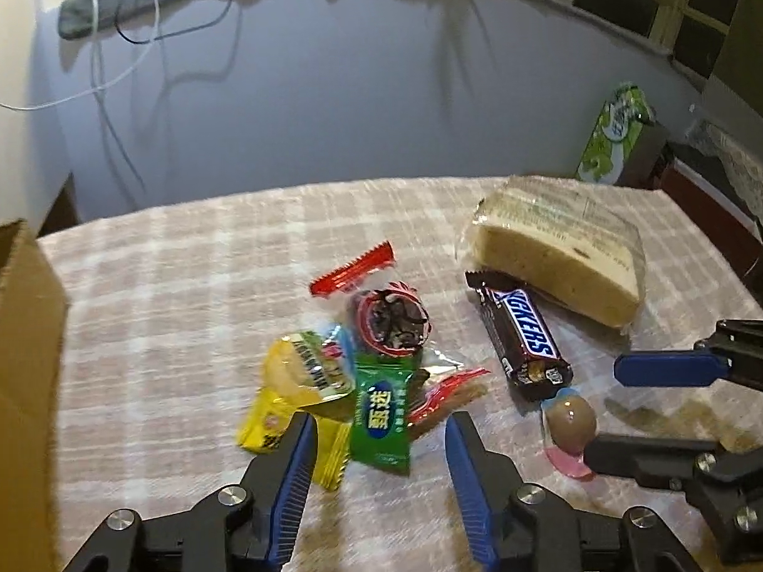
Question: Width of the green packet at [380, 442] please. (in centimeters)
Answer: Approximately 2.1 cm

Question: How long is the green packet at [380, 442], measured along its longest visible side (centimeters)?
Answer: Approximately 4.7 cm

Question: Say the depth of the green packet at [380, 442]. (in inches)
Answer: Approximately 5.9 in

